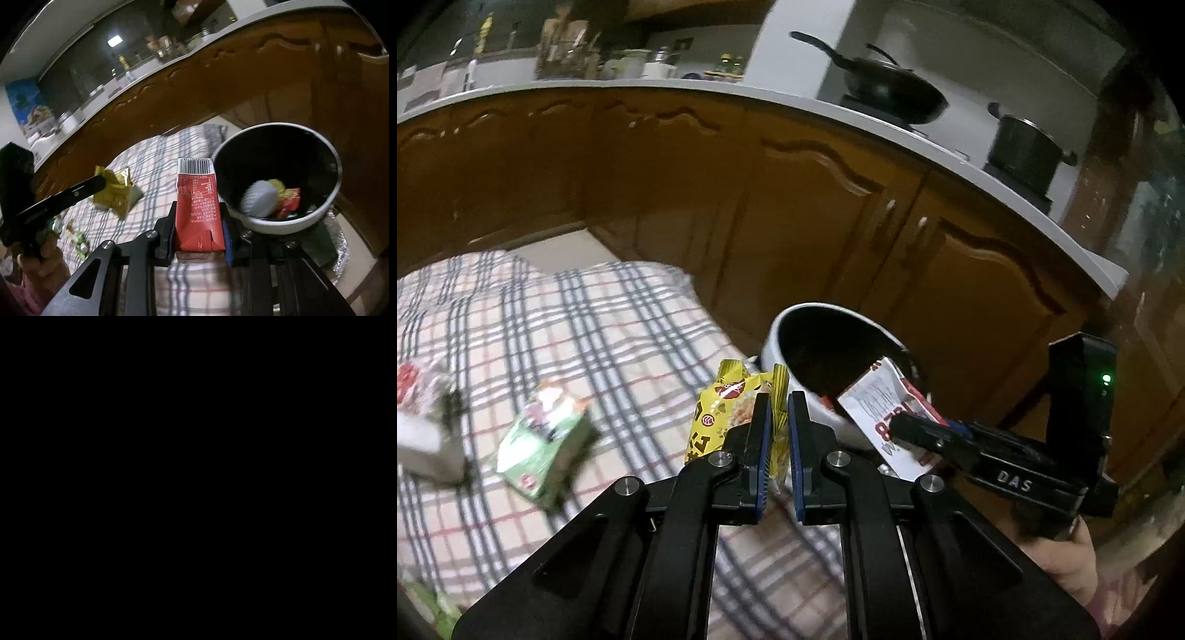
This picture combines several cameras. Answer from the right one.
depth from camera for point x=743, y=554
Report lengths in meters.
about 0.162 m
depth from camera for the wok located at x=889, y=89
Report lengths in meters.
about 0.582 m
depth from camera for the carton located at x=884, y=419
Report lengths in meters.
about 0.191 m
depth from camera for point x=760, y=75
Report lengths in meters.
about 0.825 m
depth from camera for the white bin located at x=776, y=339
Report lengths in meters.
about 0.298 m
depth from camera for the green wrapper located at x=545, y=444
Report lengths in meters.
about 0.148 m
